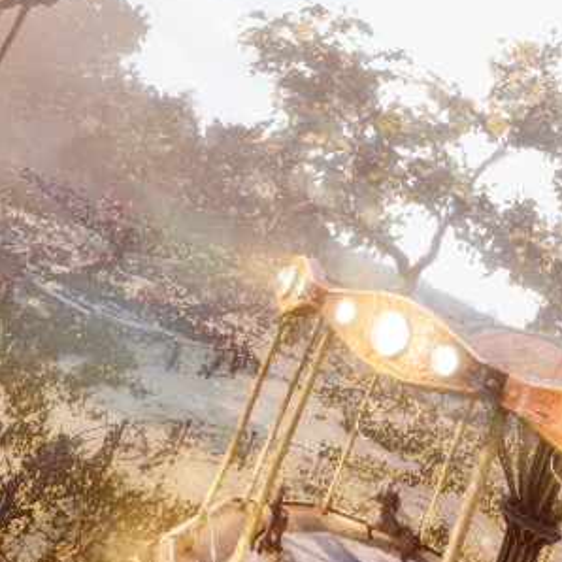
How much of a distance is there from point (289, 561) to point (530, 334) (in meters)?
4.70

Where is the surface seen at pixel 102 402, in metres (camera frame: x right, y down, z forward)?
(-4.44, 2.82, 16.27)

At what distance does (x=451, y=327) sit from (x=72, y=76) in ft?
257

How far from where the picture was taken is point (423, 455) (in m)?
25.9

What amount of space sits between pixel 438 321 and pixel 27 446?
9.89 metres

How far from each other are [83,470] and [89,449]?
0.66 meters

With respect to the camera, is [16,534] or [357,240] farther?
[357,240]

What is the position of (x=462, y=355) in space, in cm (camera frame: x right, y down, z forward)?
(142, 52, 487)

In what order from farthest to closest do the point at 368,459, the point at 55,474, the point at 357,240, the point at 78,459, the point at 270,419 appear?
the point at 357,240, the point at 270,419, the point at 368,459, the point at 78,459, the point at 55,474

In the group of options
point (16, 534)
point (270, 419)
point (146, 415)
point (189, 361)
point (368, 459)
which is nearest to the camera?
point (16, 534)

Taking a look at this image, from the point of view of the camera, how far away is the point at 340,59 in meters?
47.6

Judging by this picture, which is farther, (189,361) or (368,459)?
(189,361)

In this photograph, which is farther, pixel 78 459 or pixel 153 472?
pixel 153 472

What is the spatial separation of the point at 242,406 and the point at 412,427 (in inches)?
463

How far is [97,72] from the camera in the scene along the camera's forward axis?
72522 mm

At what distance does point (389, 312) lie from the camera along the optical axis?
5368 mm

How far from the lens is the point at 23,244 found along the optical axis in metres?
27.9

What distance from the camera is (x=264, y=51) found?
165 feet

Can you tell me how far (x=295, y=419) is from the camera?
631 centimetres

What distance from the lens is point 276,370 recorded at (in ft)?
97.7

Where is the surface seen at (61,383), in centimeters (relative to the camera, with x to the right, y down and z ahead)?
(-544, 234, 1608)

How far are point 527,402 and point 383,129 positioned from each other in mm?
50583

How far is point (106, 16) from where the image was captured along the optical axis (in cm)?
7258
